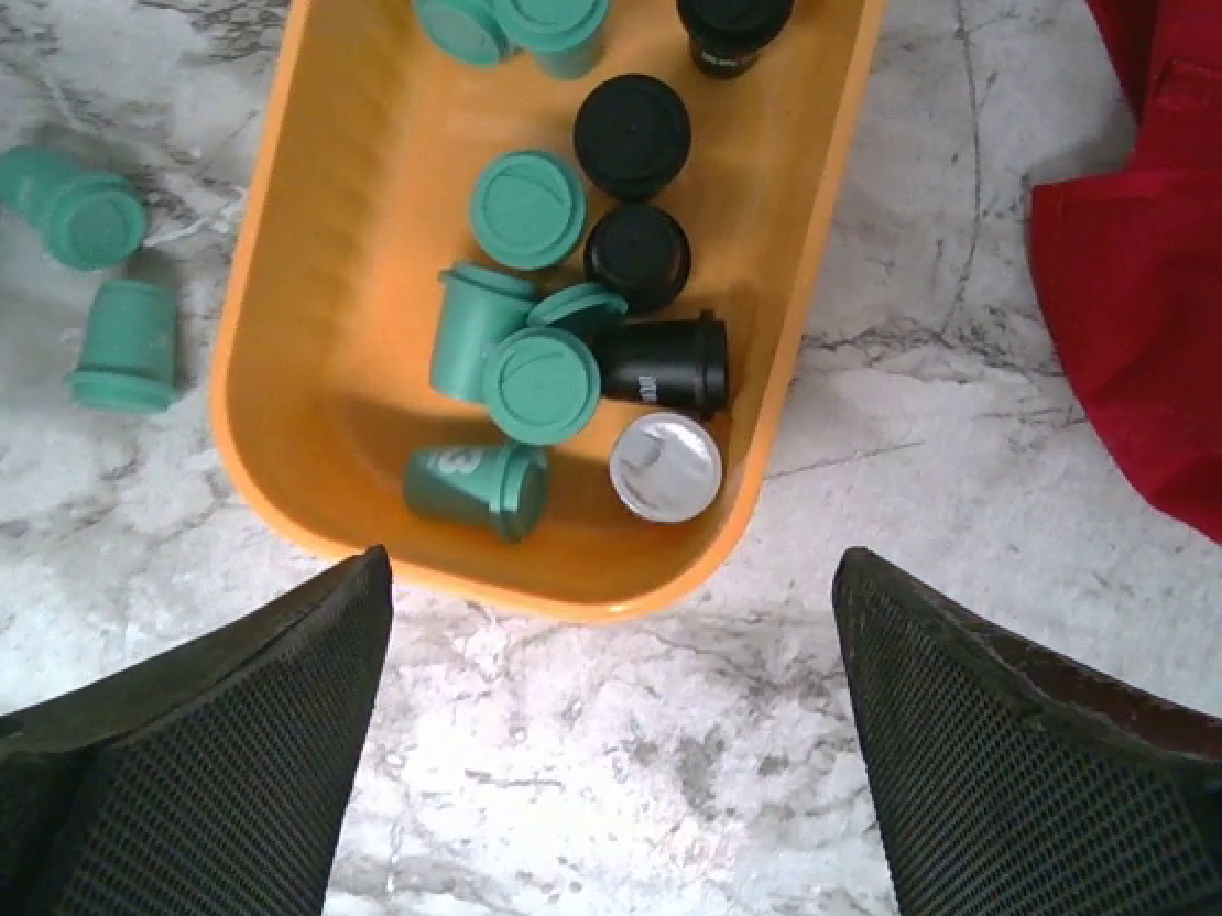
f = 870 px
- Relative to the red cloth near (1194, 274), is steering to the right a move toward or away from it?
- toward
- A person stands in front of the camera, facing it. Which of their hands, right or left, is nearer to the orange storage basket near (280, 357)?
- right
